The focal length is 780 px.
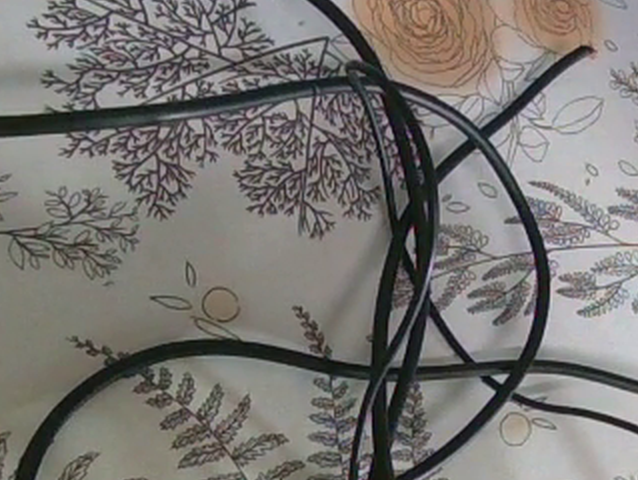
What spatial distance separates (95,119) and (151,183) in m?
0.018

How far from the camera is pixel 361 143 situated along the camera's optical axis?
0.592 ft

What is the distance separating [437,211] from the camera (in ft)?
0.551

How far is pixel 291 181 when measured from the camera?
6.79 inches

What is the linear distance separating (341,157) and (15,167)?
0.216ft

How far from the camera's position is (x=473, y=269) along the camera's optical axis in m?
0.182

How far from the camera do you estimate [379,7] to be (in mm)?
192

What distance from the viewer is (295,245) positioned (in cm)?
16.9

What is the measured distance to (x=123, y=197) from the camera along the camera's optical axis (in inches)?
6.28

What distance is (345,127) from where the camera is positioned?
18.0 centimetres

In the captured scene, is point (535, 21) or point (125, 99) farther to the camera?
point (535, 21)

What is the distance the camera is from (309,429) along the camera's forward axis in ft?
0.524

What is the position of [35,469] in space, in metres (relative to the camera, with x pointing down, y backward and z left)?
(0.040, -0.140, 0.049)

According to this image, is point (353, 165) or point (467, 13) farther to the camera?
point (467, 13)

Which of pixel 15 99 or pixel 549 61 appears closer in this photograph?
pixel 15 99

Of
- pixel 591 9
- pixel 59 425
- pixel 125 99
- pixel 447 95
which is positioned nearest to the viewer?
pixel 59 425

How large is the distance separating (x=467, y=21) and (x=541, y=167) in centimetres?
4.2

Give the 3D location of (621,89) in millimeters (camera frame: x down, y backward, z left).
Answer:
(-43, -214, -85)

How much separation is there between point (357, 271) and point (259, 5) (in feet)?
0.208

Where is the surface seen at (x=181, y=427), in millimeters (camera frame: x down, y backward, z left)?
(36, -152, 26)

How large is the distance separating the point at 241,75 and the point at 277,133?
15 mm

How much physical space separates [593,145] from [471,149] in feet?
0.143

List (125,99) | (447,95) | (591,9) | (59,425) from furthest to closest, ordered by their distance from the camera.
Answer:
(591,9) → (447,95) → (125,99) → (59,425)
